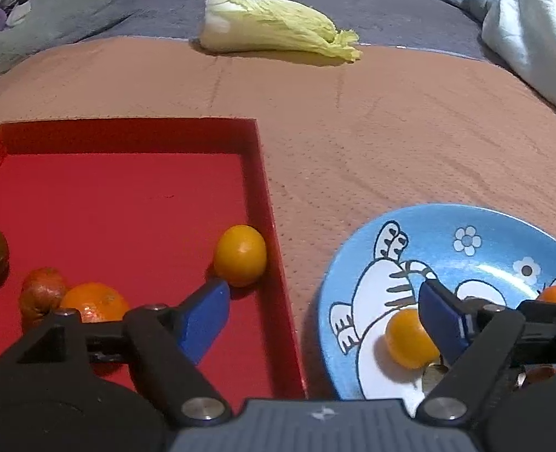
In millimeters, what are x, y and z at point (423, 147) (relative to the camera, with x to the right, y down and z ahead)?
(136, -74, 365)

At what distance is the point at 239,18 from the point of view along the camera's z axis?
0.47 m

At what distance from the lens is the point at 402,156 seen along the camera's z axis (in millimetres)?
353

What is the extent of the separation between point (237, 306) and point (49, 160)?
0.22 meters

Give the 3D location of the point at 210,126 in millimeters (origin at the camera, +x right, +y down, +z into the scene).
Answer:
(-57, -81, 330)

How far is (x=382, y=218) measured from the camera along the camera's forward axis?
26.1cm

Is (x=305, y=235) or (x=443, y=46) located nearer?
(x=305, y=235)

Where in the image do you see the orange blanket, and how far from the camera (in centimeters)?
(407,131), 38.2 centimeters

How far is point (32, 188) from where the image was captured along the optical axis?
288 mm

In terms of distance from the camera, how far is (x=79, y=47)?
48.8cm

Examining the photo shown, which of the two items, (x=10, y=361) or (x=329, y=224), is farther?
(x=329, y=224)

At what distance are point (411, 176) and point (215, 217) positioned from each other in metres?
0.17

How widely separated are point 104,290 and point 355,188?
0.672 ft

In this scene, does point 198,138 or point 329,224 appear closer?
point 329,224

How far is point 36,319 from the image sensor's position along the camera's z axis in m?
0.19

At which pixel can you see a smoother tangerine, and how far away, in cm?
(95, 301), 18.3 cm

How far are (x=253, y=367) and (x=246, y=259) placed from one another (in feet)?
0.20

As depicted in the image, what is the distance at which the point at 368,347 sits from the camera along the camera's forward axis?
0.22m

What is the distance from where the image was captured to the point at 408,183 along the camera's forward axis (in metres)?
0.33
